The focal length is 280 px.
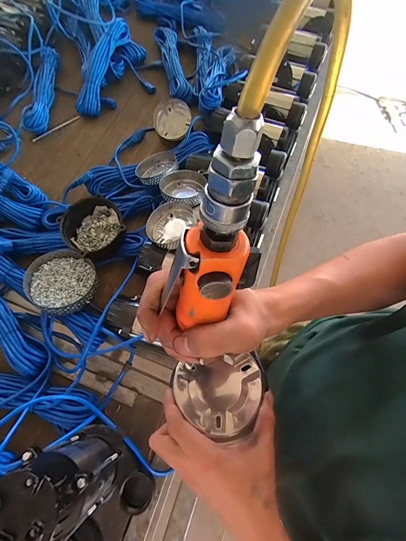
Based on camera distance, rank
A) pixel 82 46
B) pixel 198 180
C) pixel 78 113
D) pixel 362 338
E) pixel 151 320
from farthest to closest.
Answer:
pixel 82 46
pixel 78 113
pixel 198 180
pixel 362 338
pixel 151 320

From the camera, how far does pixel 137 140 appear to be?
0.835 metres

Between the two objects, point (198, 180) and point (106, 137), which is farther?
point (106, 137)

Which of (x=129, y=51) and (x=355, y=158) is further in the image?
(x=355, y=158)

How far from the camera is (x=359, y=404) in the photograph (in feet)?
0.930

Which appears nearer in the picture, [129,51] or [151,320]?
[151,320]

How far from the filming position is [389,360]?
10.85 inches

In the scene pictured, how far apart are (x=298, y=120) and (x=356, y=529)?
79.6cm

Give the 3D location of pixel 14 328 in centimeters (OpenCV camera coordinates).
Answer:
(-38.2, 11.8, 56.9)

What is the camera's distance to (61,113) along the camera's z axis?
869 millimetres

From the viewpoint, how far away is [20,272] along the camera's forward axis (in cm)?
63.0

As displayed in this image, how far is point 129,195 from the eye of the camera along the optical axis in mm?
710

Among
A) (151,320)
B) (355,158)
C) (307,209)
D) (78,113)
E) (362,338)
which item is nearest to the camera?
(151,320)

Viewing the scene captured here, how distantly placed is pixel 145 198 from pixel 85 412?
486 millimetres

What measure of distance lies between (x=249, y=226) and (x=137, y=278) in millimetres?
269

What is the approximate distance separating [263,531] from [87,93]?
41.79 inches

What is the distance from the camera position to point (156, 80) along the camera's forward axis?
36.36 inches

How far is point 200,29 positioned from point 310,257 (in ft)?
4.014

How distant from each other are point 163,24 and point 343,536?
1.423 metres

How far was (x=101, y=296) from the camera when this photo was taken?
0.654 m

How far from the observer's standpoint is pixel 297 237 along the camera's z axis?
176.8 centimetres

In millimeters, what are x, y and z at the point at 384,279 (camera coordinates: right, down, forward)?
(205, 10, 316)

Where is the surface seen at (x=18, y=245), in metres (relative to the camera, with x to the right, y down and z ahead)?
(-0.425, -0.058, 0.648)
